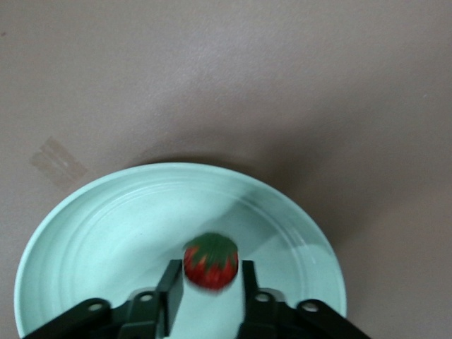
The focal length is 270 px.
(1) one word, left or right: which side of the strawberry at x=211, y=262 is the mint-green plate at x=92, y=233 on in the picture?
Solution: left
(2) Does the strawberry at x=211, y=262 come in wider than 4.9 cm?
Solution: Nope
